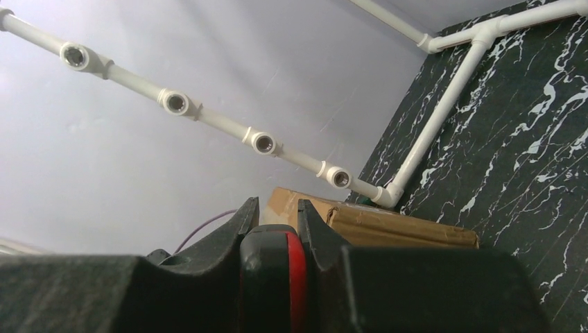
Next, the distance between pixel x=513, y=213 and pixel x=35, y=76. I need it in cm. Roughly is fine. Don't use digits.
one hundred centimetres
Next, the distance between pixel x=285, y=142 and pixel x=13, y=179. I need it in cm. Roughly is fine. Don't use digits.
seventy-one centimetres
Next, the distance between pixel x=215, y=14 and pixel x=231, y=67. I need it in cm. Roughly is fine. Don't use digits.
thirteen centimetres
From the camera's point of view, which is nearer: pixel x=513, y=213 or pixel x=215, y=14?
pixel x=513, y=213
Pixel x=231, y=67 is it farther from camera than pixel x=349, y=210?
yes
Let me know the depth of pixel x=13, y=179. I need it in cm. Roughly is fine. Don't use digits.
seventy-six centimetres
